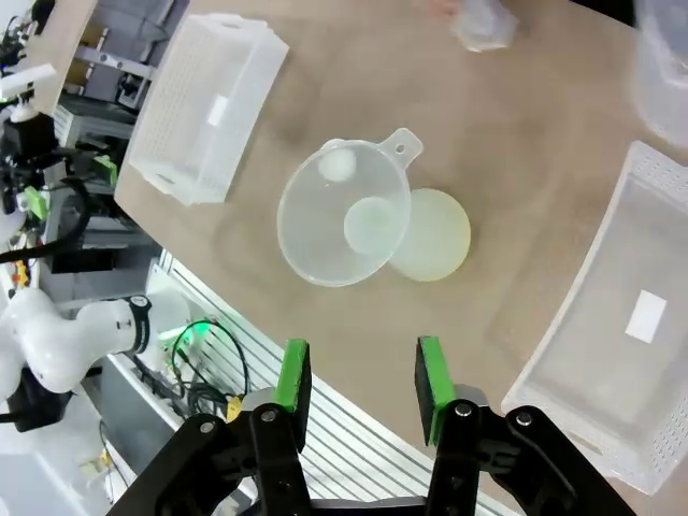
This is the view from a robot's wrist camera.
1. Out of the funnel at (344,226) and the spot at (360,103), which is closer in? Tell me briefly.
The funnel at (344,226) is closer to the camera.
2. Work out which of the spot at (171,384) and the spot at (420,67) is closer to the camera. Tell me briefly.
The spot at (420,67) is closer.
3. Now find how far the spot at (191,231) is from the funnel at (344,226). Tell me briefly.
The distance is about 16.5 in.
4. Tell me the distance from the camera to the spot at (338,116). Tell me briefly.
The spot at (338,116) sits about 19.5 in away.
